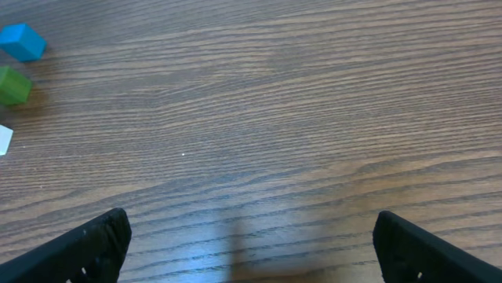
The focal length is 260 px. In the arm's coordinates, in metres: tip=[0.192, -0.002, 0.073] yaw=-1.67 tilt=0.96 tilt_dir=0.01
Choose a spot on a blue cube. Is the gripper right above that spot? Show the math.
Blue cube: at (23, 41)
Where the gripper would land: (267, 244)
Error right in the image ≈ -0.261 m
Error up in the image ≈ 0.196 m
Image right, in the arm's axes = (cos(yaw), sin(yaw)) = (cos(-1.67), sin(-1.67)) = (-0.099, -0.995)
Image up, in the arm's axes = (-sin(yaw), cos(yaw)) = (0.995, -0.099)
Move = error right × image right + error up × image up = -0.261 × (-0.099, -0.995) + 0.196 × (0.995, -0.099) = (0.221, 0.240) m
Goal = tip + move = (0.192, -0.002) + (0.221, 0.240) = (0.413, 0.238) m
Length of the move = √(0.221² + 0.240²) = 0.326 m
Lined up (within 0.02 m)? 0.326 ≥ 0.02, so no
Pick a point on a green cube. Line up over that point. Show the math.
Green cube: at (12, 85)
Where the gripper would land: (267, 244)
Error right in the image ≈ -0.249 m
Error up in the image ≈ 0.139 m
Image right, in the arm's axes = (cos(yaw), sin(yaw)) = (cos(-1.67), sin(-1.67)) = (-0.099, -0.995)
Image up, in the arm's axes = (-sin(yaw), cos(yaw)) = (0.995, -0.099)
Move = error right × image right + error up × image up = -0.249 × (-0.099, -0.995) + 0.139 × (0.995, -0.099) = (0.163, 0.234) m
Goal = tip + move = (0.192, -0.002) + (0.163, 0.234) = (0.355, 0.232) m
Length of the move = √(0.163² + 0.234²) = 0.285 m
Lined up to begin with (within 0.02 m)? 0.285 ≥ 0.02, so no
